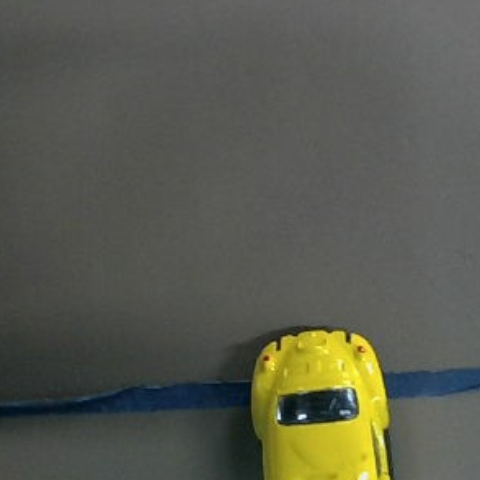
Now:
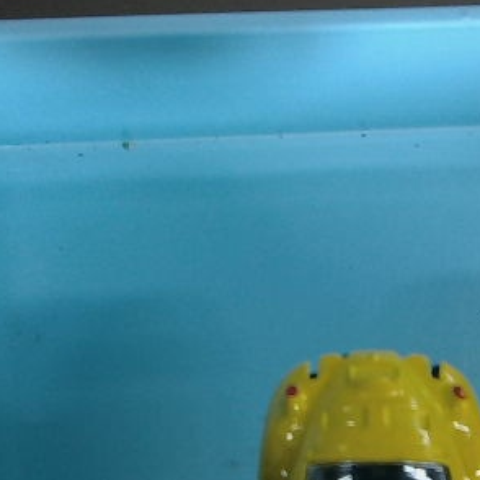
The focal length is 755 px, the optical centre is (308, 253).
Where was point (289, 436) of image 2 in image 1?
moved
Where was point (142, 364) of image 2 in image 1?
out of view
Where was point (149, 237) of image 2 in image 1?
out of view
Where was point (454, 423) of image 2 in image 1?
moved
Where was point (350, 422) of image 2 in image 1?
moved
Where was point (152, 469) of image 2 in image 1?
out of view
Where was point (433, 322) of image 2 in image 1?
out of view
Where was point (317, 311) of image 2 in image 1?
out of view
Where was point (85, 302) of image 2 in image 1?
out of view
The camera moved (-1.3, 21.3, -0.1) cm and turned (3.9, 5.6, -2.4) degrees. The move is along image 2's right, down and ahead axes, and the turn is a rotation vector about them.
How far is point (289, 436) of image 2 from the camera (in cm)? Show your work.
Same point in image 1: it moved, so can't triangulate
Depth by eye ≈ 14.2 cm
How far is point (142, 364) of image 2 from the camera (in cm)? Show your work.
Same point in image 1: out of view, so can't triangulate
Depth by eye ≈ 26.4 cm
